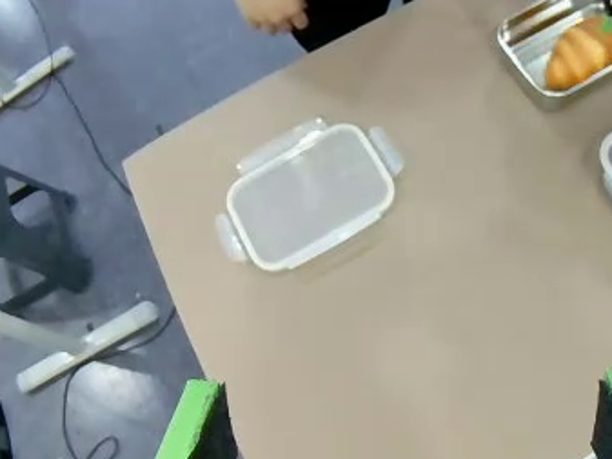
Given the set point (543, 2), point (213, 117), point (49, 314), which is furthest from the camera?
point (49, 314)

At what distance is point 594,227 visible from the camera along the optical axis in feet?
2.25

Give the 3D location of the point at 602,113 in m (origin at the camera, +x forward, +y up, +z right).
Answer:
(0.724, 0.140, 0.351)

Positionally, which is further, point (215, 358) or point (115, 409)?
point (115, 409)

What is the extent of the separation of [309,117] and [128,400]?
3.862 feet

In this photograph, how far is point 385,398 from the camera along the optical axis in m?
0.69

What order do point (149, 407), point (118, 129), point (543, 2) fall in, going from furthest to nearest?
point (118, 129) > point (149, 407) > point (543, 2)

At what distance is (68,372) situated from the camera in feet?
5.83

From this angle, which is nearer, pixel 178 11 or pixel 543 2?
pixel 543 2

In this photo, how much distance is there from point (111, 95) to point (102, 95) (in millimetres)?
36

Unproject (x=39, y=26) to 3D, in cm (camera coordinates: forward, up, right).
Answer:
(224.0, 73.2, -101.1)

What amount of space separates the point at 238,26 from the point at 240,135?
1280 mm

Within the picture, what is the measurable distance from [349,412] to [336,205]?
0.773 ft

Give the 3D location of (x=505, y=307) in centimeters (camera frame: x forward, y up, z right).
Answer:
(68.3, -8.5, 21.3)

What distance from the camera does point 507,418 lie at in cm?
64.6

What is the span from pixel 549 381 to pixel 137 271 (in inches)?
54.20

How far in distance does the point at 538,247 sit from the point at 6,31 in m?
2.27

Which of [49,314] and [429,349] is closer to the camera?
[429,349]

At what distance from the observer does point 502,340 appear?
67.3cm

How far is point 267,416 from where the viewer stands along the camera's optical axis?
712 mm

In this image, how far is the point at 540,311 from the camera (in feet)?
2.20

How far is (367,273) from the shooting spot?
735 mm

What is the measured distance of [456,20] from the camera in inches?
31.99
